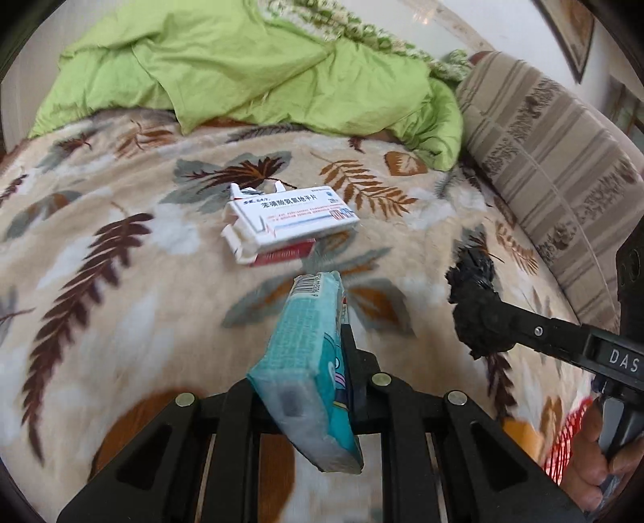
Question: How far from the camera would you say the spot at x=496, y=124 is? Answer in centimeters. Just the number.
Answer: 42.9

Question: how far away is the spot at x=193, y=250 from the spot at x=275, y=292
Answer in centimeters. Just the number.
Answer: 7.7

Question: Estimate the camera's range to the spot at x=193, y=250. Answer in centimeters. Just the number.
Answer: 18.4

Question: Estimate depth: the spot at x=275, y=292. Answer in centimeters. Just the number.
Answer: 18.6

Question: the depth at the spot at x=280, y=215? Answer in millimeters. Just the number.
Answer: 187

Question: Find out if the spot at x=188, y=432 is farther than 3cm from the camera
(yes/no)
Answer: yes

